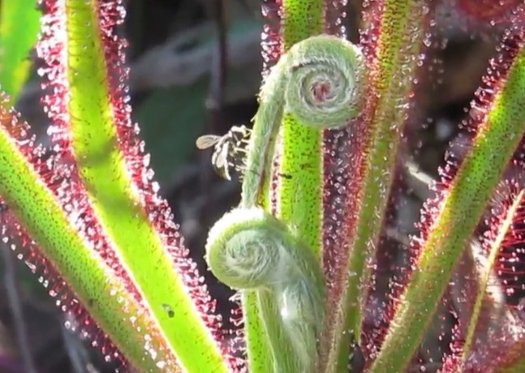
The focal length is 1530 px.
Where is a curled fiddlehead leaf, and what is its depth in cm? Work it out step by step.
Location: (306, 98)
Edge pixels: (241, 203), (351, 43)
Size in the image = √((351 − 241)² + (203 − 43)²) = 194 px
Real size ≈ 1.6 cm
Distance from the camera = focal length × real size ÷ size in the image = 1530 × 1.6 ÷ 194 = 12.6 cm
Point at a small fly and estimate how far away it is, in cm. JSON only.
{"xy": [226, 149], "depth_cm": 13.4}
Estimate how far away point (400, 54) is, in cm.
12.7
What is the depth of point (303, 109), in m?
0.12
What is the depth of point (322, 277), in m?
0.13
